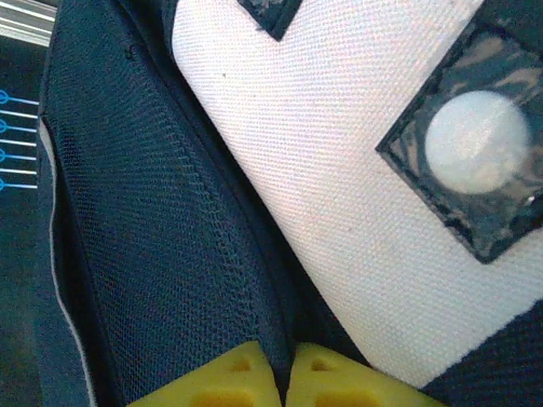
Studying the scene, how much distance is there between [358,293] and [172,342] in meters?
0.064

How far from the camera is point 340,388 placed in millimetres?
70

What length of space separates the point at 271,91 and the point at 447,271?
4.8cm

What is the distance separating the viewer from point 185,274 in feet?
0.367

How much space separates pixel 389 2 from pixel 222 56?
0.042m

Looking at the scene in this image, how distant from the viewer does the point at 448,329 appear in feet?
0.212

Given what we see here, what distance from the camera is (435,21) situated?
62 millimetres

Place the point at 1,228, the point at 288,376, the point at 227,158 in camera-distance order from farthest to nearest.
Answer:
1. the point at 1,228
2. the point at 227,158
3. the point at 288,376

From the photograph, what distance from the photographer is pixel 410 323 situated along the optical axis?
0.228ft

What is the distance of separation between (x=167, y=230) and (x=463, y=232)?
0.264ft

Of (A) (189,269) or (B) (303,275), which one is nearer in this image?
(B) (303,275)

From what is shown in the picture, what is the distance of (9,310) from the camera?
1.720 ft

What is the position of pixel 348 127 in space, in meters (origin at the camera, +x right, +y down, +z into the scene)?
(0.013, -0.013, 0.074)

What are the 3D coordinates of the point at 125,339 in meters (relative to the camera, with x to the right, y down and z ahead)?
(-0.049, 0.046, 0.141)

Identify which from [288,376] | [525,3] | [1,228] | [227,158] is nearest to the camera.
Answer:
[525,3]

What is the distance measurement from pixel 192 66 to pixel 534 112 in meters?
0.078

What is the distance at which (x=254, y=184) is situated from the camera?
0.314ft

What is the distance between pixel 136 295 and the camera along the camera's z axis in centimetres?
13.5

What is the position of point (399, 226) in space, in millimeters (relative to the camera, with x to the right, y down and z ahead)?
(21, 4, 69)

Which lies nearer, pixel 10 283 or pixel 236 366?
pixel 236 366

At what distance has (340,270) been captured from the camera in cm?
7.9

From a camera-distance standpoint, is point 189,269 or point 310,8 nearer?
point 310,8

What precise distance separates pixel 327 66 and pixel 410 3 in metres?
0.017
